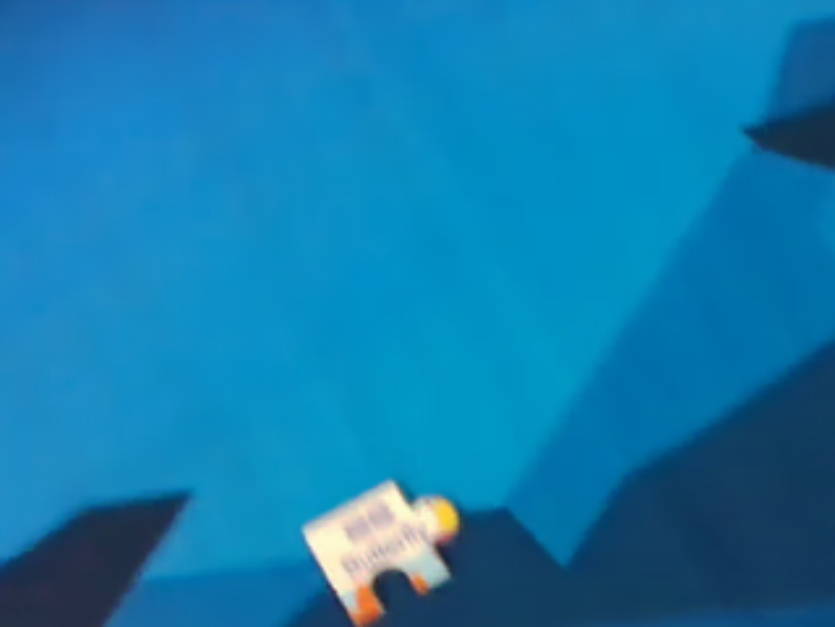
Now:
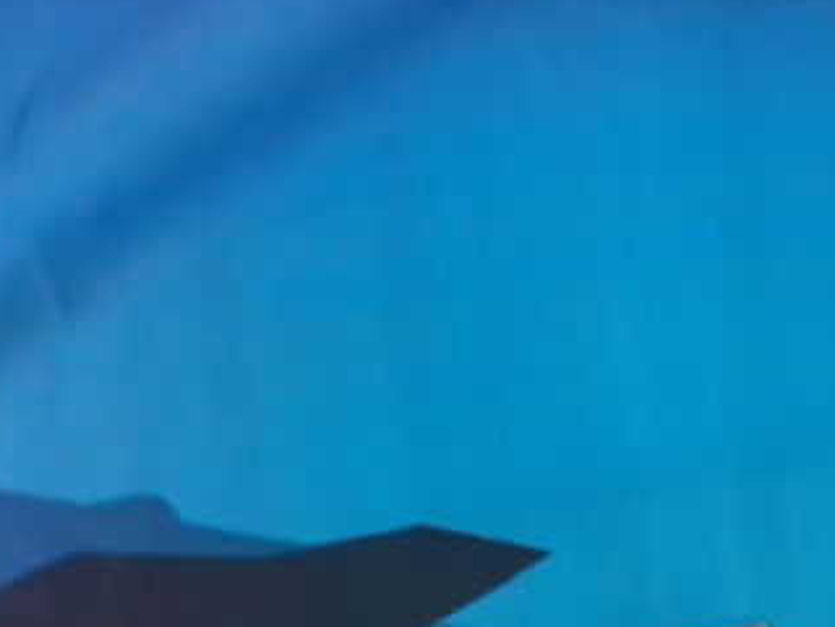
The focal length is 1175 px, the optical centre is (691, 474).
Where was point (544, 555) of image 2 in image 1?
[187, 494]
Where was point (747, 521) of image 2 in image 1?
[338, 401]
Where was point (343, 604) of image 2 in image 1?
[56, 595]
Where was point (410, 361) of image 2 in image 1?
[18, 384]
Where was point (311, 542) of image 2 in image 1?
[11, 555]
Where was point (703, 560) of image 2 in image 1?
[318, 447]
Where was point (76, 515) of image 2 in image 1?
out of view
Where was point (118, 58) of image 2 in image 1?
out of view
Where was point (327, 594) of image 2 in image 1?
[41, 591]
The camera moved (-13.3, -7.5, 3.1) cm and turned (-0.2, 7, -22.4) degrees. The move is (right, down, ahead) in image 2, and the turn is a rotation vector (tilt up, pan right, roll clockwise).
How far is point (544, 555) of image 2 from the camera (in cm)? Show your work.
Match in image 1: (187, 494)
Lens distortion: small
With the camera's turn undone = (187, 494) rotated by (0.2, -7, 22.4) degrees = (44, 257)
Disparity in x = 44 - 544 = -500 px
Pixels from centre = 44 - 691 = -647 px
Depth = (focal length · move right - pixels from centre · move ahead) / disparity = (1175 · (-13.3) - (-647) · 3.1) / (-500) = (-15627.5 - (-2005.7)) / (-500) = -13621.8 / (-500) = 27.2 cm
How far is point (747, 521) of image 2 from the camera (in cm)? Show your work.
Match in image 1: (338, 401)
Lens distortion: small
With the camera's turn undone = (338, 401) rotated by (0.2, -7, 22.4) degrees = (237, 231)
Disparity in x = 237 - 747 = -510 px
Pixels from centre = 237 - 691 = -454 px
Depth = (focal length · move right - pixels from centre · move ahead) / disparity = (1175 · (-13.3) - (-454) · 3.1) / (-510) = (-15627.5 - (-1407.4)) / (-510) = -14220.1 / (-510) = 27.9 cm
